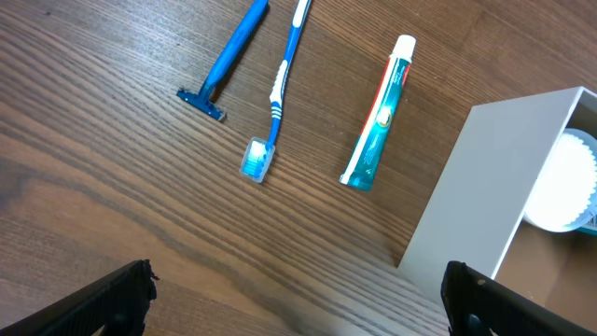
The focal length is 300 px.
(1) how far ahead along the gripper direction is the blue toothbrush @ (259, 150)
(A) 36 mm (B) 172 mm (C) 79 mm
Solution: (B) 172 mm
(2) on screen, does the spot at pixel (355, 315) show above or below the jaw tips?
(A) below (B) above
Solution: (A) below
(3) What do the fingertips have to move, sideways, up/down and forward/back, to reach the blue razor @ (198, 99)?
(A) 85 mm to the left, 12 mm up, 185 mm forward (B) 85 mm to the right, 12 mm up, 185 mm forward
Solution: (A) 85 mm to the left, 12 mm up, 185 mm forward
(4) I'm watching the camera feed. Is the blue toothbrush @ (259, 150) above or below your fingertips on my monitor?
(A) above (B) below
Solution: (A) above
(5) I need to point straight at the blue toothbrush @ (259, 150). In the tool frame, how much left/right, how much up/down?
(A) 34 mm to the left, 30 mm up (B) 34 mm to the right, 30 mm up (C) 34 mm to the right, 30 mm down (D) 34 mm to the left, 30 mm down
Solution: (D) 34 mm to the left, 30 mm down
